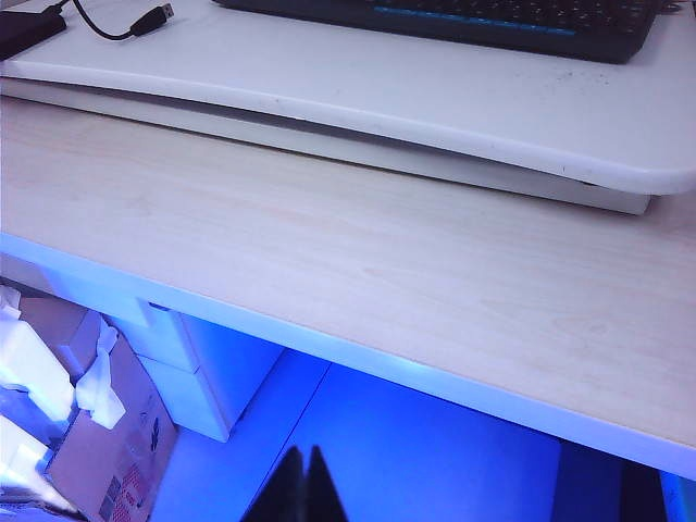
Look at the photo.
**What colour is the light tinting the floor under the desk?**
Bright blue

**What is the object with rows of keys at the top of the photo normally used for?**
It is normally used for typing text and commands into a computer.

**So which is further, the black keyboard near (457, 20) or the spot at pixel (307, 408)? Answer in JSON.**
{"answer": "spot at pixel (307, 408)"}

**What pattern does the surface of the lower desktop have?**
It has a faint, pale wood-grain pattern.

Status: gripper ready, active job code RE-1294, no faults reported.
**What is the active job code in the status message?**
RE-1294

